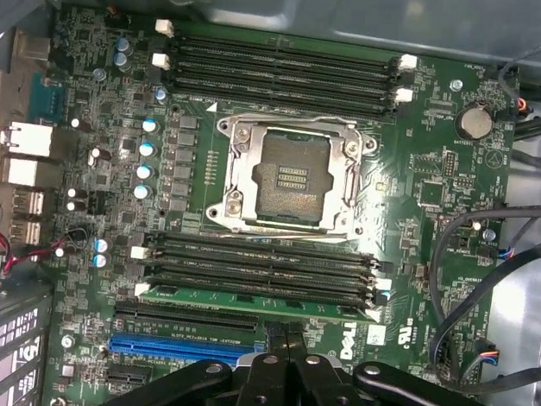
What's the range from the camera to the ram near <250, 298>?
approx. 8.2 inches

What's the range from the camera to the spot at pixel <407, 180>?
approx. 8.8 inches

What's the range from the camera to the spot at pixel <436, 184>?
approx. 8.9 inches

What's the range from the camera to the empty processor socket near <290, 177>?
approx. 8.6 inches

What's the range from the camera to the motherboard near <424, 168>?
approx. 8.8 inches

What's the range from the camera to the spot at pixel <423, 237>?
approx. 8.8 inches

